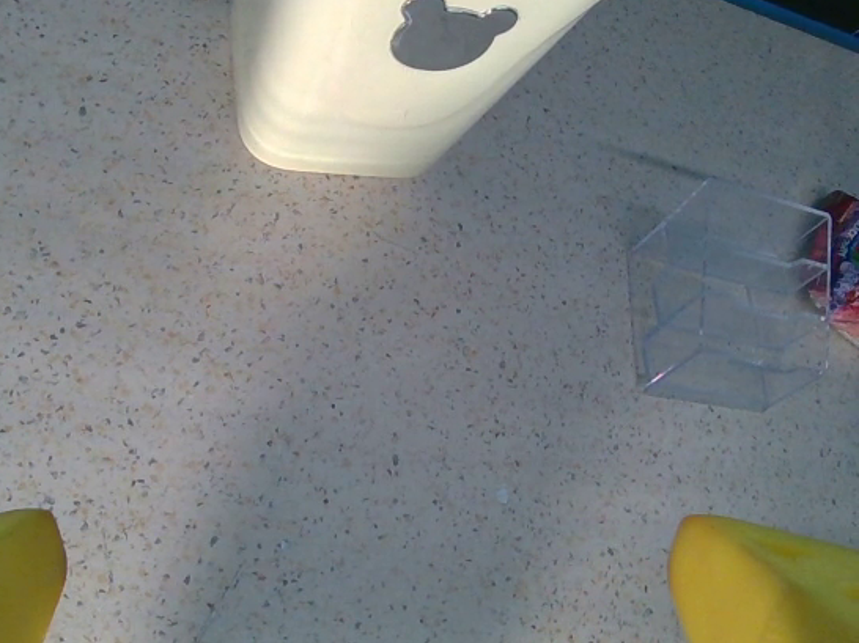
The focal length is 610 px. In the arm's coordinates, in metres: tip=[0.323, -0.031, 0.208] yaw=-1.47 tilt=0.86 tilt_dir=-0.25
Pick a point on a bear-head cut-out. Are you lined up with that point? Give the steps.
Bear-head cut-out: pixel (450, 32)
Going straight down, the gripper lands at: (202, 530)
Error right in the picture ≈ 0.062 m
Error up in the picture ≈ 0.182 m
Picture right, in the arm's axes = (cos(yaw), sin(yaw)) = (cos(-1.47), sin(-1.47)) = (0.101, -0.995)
Picture up, in the arm's axes = (-sin(yaw), cos(yaw)) = (0.995, 0.101)
Move = error right · picture right + error up · picture up = 0.062 · (0.101, -0.995) + 0.182 · (0.995, 0.101) = (0.187, -0.043) m
Target = tip + move = (0.323, -0.031) + (0.187, -0.043) = (0.510, -0.074) m
Distance to move = √(0.187² + (-0.043)²) = 0.192 m
Lined up (within 0.02 m)? 0.192 ≥ 0.02, so no
